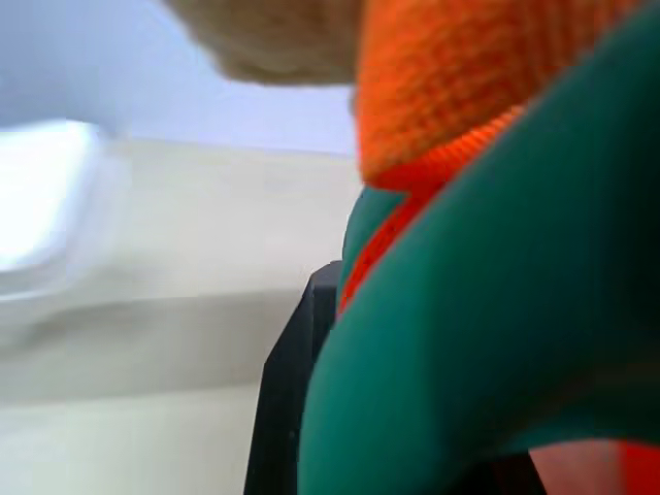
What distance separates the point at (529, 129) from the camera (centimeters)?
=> 5.0 cm
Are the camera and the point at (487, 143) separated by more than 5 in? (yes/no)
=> no
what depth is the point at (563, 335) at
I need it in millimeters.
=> 50 mm
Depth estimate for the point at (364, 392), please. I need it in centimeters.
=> 5.6 cm
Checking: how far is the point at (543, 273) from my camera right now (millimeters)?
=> 48 mm
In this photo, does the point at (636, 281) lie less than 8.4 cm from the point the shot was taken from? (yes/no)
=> yes
